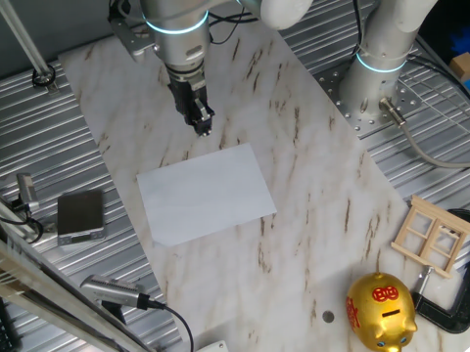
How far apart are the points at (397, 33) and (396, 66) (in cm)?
11.0
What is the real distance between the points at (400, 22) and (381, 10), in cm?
5.0
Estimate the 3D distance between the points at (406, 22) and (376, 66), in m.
0.15
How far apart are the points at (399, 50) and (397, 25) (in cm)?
8.0
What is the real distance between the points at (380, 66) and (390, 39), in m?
0.09
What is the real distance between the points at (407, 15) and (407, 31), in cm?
6.1
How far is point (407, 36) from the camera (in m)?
0.98
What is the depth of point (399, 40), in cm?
98.7
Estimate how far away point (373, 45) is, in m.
1.02
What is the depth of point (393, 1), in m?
0.90
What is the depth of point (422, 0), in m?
0.89
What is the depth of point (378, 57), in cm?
104.0
